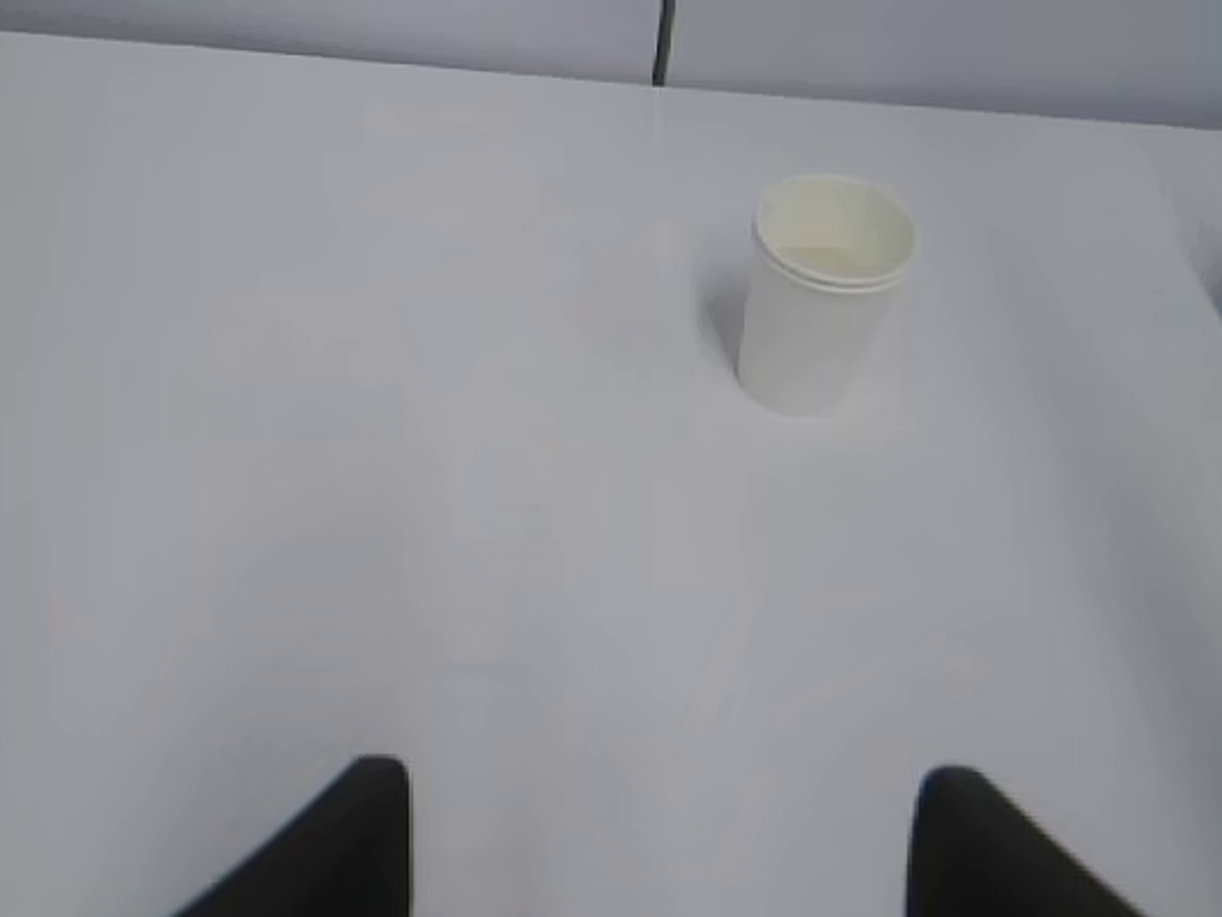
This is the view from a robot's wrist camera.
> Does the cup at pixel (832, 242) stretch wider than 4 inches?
no
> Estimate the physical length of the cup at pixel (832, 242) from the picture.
4.2 inches
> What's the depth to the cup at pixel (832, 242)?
20.0 inches
